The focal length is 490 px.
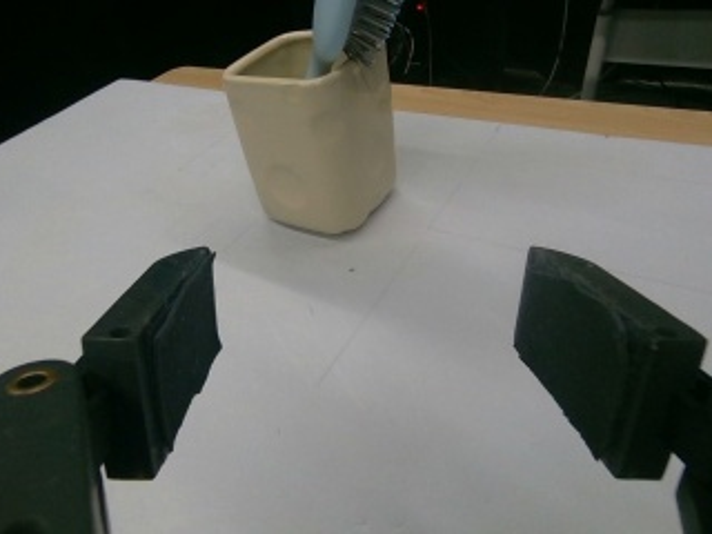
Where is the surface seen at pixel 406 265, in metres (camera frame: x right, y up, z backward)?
(0.030, 0.001, -0.297)

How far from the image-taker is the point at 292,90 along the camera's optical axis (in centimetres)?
25.4

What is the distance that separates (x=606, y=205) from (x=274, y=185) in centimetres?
21.2

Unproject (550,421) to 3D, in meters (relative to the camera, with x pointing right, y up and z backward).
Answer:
(0.084, -0.067, -0.214)

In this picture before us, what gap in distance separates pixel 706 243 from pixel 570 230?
0.229 ft

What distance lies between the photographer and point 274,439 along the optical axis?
0.221m

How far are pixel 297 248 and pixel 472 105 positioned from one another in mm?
268

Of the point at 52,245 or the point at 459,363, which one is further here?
the point at 52,245

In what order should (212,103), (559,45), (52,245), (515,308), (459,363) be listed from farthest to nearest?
1. (559,45)
2. (212,103)
3. (52,245)
4. (515,308)
5. (459,363)

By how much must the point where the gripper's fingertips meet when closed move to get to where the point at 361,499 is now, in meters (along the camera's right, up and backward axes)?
(0.000, -0.088, -0.085)

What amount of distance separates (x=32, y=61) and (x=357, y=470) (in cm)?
132.0

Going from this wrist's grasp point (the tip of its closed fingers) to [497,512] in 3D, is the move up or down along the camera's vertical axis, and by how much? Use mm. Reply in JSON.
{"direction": "down", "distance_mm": 88}

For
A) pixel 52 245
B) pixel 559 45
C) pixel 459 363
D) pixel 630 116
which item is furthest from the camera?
pixel 559 45

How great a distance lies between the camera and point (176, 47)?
1.481 meters

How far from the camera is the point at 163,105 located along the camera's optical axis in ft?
1.794

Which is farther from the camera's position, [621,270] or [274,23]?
[274,23]

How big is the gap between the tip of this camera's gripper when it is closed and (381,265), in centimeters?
18.7

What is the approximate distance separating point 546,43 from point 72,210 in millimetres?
1712

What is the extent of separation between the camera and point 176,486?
8.23 inches

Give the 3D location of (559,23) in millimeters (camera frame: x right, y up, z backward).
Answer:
(619, 744, -1504)

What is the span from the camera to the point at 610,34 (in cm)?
143.2

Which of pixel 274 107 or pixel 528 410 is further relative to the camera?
pixel 274 107

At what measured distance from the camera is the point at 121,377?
6.7cm

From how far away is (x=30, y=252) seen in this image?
359 mm

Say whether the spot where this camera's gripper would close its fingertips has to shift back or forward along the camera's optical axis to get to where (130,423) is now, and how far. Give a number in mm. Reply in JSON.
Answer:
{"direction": "back", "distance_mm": 43}

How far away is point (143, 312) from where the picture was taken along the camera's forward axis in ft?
0.237

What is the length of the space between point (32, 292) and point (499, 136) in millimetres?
368
